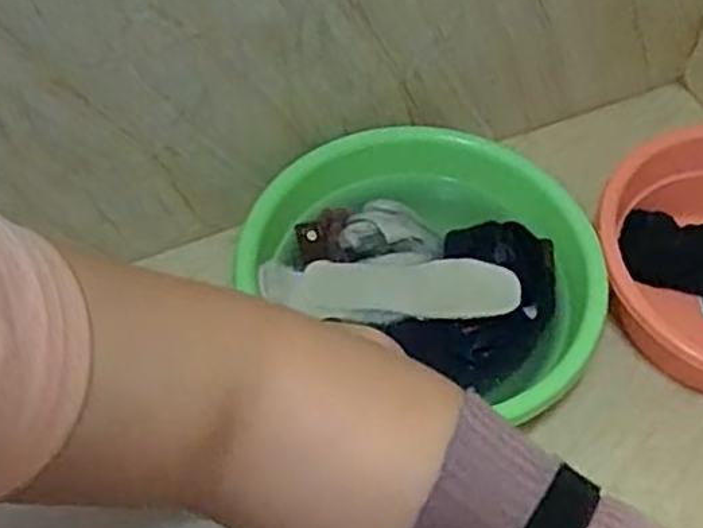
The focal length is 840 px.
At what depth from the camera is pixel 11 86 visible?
756mm

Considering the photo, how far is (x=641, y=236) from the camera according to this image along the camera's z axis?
0.96m

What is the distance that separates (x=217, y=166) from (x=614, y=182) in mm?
443

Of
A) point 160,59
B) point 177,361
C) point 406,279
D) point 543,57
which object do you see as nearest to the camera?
point 177,361

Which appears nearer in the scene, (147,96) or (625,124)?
(147,96)

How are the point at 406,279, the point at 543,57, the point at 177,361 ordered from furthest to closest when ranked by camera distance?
the point at 543,57
the point at 406,279
the point at 177,361

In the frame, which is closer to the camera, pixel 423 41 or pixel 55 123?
pixel 55 123

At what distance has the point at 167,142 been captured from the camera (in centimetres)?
86.7

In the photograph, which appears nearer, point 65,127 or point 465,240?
point 65,127

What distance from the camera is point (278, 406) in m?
0.30

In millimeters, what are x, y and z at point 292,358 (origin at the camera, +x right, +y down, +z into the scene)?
(-22, 36, 318)

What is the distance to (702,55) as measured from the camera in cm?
109.4

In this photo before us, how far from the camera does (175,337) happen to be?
0.30 metres

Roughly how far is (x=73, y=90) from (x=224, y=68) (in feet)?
0.45

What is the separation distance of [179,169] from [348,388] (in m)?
0.63

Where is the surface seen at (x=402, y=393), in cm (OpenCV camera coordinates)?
(2.0, 5.0, 32.0)

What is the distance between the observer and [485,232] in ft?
3.08

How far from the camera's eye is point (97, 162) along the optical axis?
2.767 feet

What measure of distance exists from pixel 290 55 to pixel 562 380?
16.52 inches

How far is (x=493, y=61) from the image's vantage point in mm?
1056

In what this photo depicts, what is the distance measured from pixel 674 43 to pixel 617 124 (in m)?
0.12

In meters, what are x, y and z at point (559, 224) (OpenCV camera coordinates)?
(0.224, -0.043, 0.896)

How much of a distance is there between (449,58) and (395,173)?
0.558 feet
